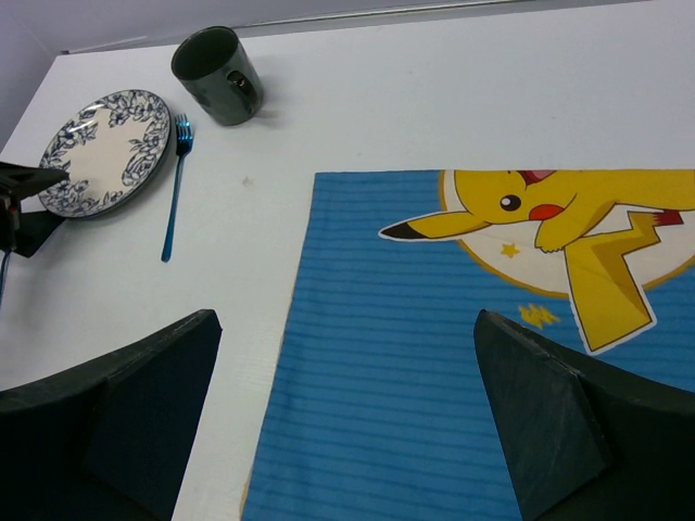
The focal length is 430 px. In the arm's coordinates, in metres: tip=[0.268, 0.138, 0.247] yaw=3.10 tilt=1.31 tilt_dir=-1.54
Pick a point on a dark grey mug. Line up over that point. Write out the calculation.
Dark grey mug: at (213, 73)
Going straight down, the gripper lands at: (422, 402)
Error right in the image ≈ -0.200 m
Error up in the image ≈ 0.356 m
Image right, in the arm's axes = (cos(yaw), sin(yaw)) = (cos(3.10), sin(3.10)) = (-0.999, 0.042)
Image up, in the arm's axes = (-sin(yaw), cos(yaw)) = (-0.042, -0.999)
Move = error right · image right + error up · image up = -0.200 · (-0.999, 0.042) + 0.356 · (-0.042, -0.999) = (0.185, -0.364) m
Goal = tip + move = (0.268, 0.138) + (0.185, -0.364) = (0.453, -0.226) m
Length of the move = √(0.185² + (-0.364)²) = 0.408 m
Lined up already (within 0.02 m)? 0.408 ≥ 0.02, so no
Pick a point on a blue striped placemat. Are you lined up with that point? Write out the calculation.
Blue striped placemat: at (380, 431)
Going straight down, the gripper lands at: (422, 402)
Error right in the image ≈ -0.036 m
Error up in the image ≈ -0.023 m
Image right, in the arm's axes = (cos(yaw), sin(yaw)) = (cos(3.10), sin(3.10)) = (-0.999, 0.042)
Image up, in the arm's axes = (-sin(yaw), cos(yaw)) = (-0.042, -0.999)
Move = error right · image right + error up · image up = -0.036 · (-0.999, 0.042) + (-0.023) · (-0.042, -0.999) = (0.037, 0.021) m
Goal = tip + move = (0.268, 0.138) + (0.037, 0.021) = (0.305, 0.159) m
Length of the move = √(0.037² + 0.021²) = 0.043 m
Lined up (within 0.02 m)? 0.043 ≥ 0.02, so no
